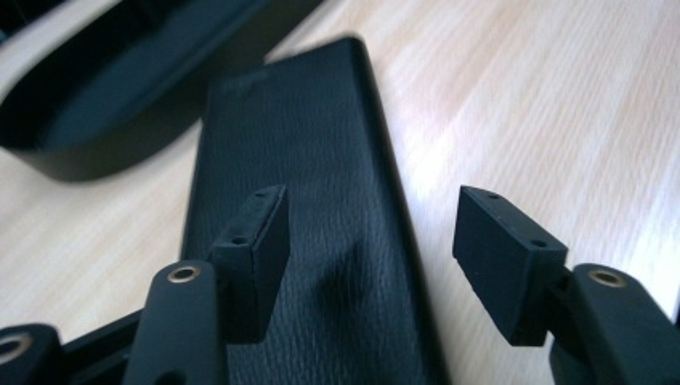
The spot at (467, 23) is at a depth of 20 centimetres.
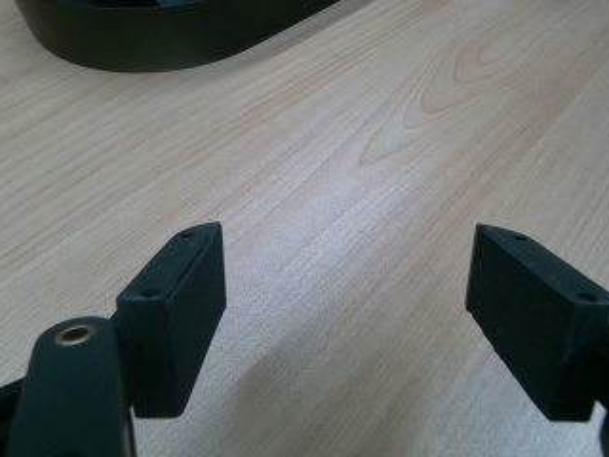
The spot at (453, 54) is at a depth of 21 centimetres.
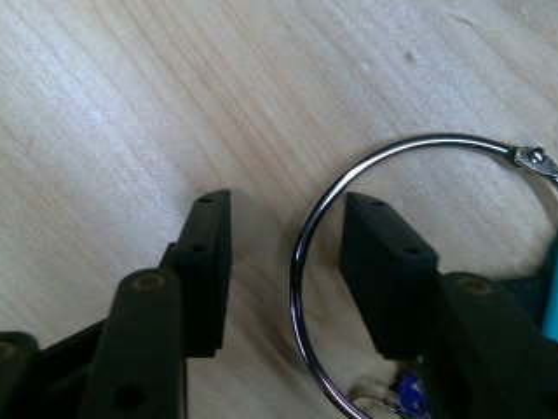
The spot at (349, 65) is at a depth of 10 centimetres.
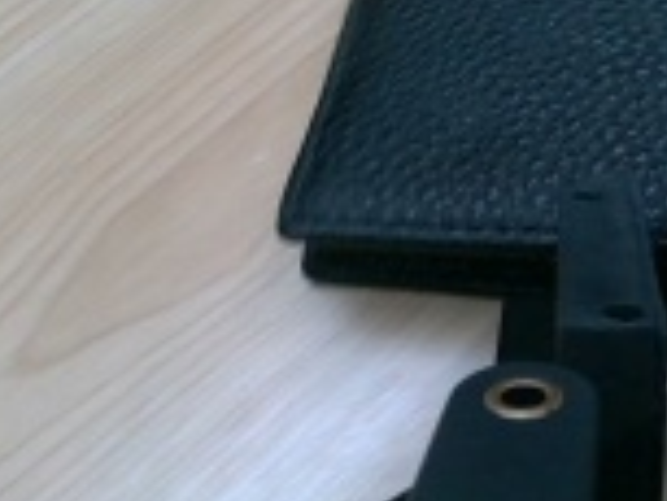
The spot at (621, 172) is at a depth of 10 centimetres.
